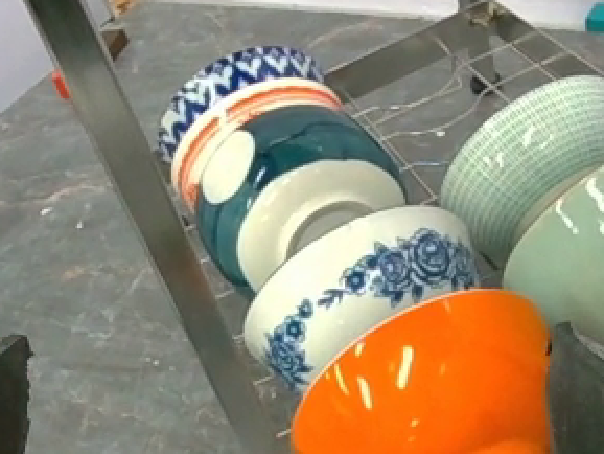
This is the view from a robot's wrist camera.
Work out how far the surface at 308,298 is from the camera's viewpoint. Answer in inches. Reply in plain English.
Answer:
The camera is 15.0 inches from the surface at 308,298.
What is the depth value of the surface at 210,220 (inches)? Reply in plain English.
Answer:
18.4 inches or so.
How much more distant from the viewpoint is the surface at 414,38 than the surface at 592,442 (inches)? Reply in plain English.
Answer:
20.6 inches farther.
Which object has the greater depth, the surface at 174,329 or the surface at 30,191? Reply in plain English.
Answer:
My answer is the surface at 30,191.
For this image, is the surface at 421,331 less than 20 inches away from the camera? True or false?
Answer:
true
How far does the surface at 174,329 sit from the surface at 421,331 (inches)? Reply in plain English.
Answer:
That's roughly 11.3 inches.
